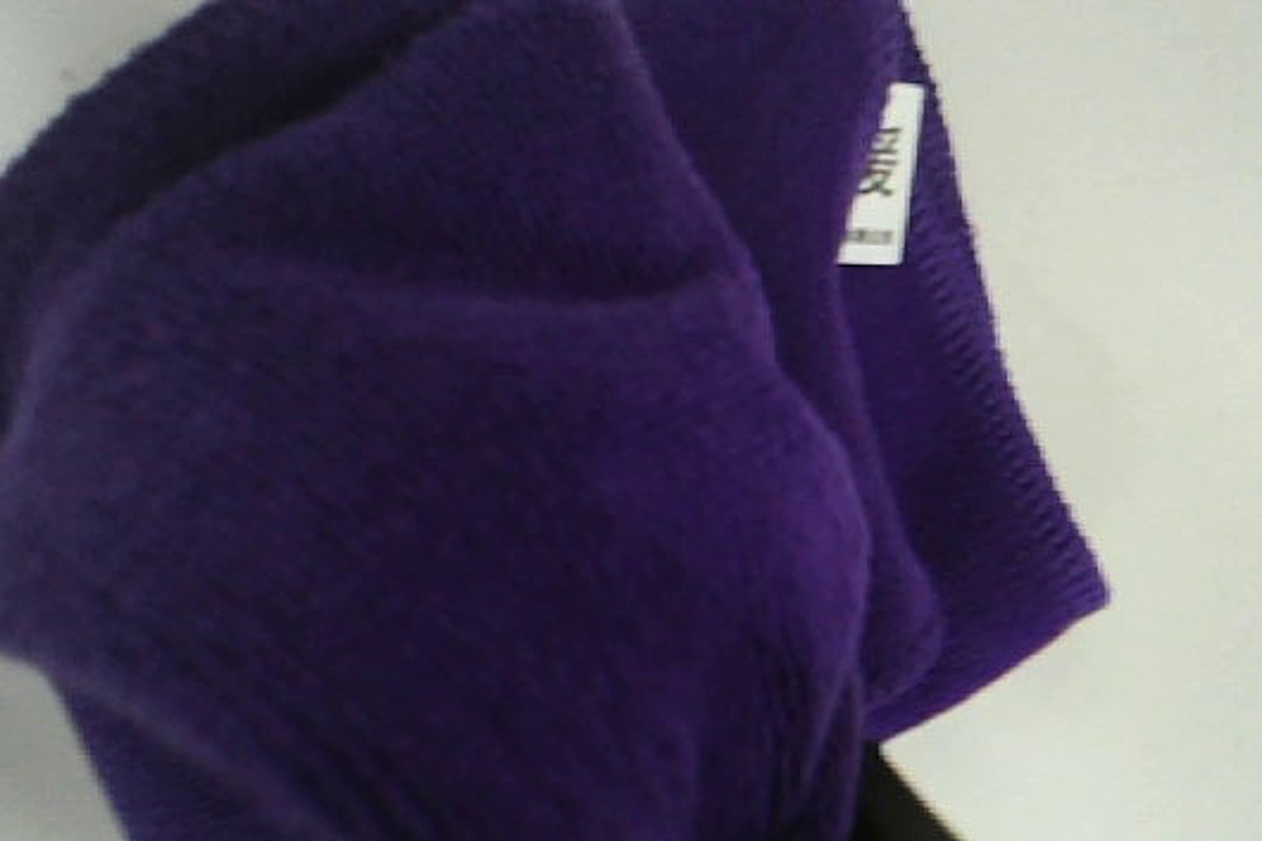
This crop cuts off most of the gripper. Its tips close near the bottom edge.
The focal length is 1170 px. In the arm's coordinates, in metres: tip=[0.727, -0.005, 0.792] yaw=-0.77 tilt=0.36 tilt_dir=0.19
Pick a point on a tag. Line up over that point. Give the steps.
Tag: pixel (886, 172)
Going straight down, the gripper lands at: (699, 828)
Offset right in the picture: about 0.041 m
Offset up in the picture: about 0.081 m
Picture right, in the arm's axes = (cos(yaw), sin(yaw)) = (cos(-0.77), sin(-0.77)) = (0.718, -0.696)
Picture up, in the arm's axes = (-sin(yaw), cos(yaw)) = (0.696, 0.718)
Move = offset right * picture right + offset up * picture up = 0.041 * (0.718, -0.696) + 0.081 * (0.696, 0.718) = (0.086, 0.030) m
Target = tip + move = (0.727, -0.005) + (0.086, 0.030) = (0.813, 0.025) m
Distance to move = sqrt(0.086^2 + 0.030^2) = 0.091 m
Lined up before the move (within 0.02 m)? 0.091 >= 0.02, so no
